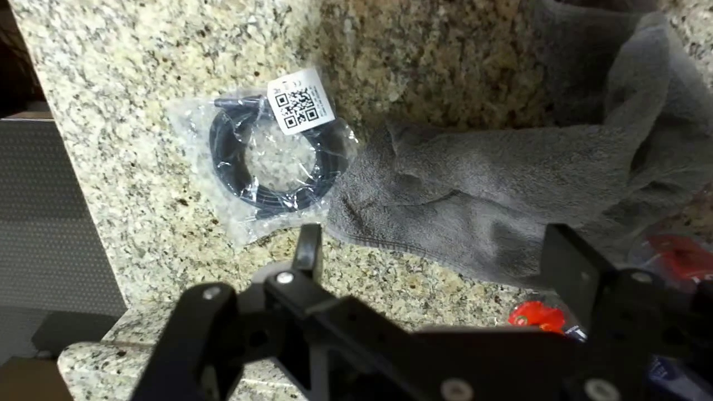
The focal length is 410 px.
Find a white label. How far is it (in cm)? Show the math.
Position in the image: (301, 102)
Edge pixels: (288, 75), (310, 129)
Size in the image = √((310 − 288)² + (129 − 75)²) = 58 px
True size ≈ 5.1 cm
Depth = focal length × true size ÷ size in the image = 410 × 5.1 ÷ 58 = 36.1 cm
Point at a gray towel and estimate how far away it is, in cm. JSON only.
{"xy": [502, 172], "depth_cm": 29.5}
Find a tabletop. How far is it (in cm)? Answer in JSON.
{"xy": [139, 138], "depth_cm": 44.5}
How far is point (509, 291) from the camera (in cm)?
47.1
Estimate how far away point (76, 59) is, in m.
0.412
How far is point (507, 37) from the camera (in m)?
0.349
